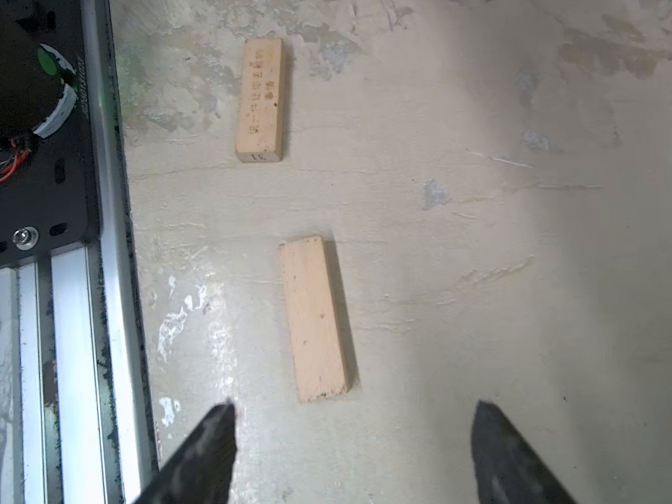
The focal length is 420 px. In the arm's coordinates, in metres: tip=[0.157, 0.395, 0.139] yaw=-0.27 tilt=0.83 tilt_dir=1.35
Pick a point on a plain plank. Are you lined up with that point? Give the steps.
Plain plank: at (317, 320)
Going straight down, the gripper lands at: (364, 396)
Offset right in the picture ≈ -0.023 m
Offset up in the picture ≈ 0.034 m
Picture right, in the arm's axes = (cos(yaw), sin(yaw)) = (cos(-0.27), sin(-0.27)) = (0.964, -0.267)
Picture up, in the arm's axes = (-sin(yaw), cos(yaw)) = (0.267, 0.964)
Move = offset right * picture right + offset up * picture up = -0.023 * (0.964, -0.267) + 0.034 * (0.267, 0.964) = (-0.013, 0.039) m
Goal = tip + move = (0.157, 0.395) + (-0.013, 0.039) = (0.144, 0.434) m
Distance to move = sqrt((-0.013)^2 + 0.039^2) = 0.041 m
Lined up (within 0.02 m)? 0.041 >= 0.02, so no
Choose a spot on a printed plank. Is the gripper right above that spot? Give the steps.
Printed plank: at (260, 100)
Going straight down, the gripper lands at: (364, 396)
Offset right in the picture ≈ -0.059 m
Offset up in the picture ≈ 0.155 m
Picture right, in the arm's axes = (cos(yaw), sin(yaw)) = (cos(-0.27), sin(-0.27)) = (0.964, -0.267)
Picture up, in the arm's axes = (-sin(yaw), cos(yaw)) = (0.267, 0.964)
Move = offset right * picture right + offset up * picture up = -0.059 * (0.964, -0.267) + 0.155 * (0.267, 0.964) = (-0.015, 0.165) m
Goal = tip + move = (0.157, 0.395) + (-0.015, 0.165) = (0.142, 0.560) m
Distance to move = sqrt((-0.015)^2 + 0.165^2) = 0.166 m
Lined up (within 0.02 m)? 0.166 >= 0.02, so no
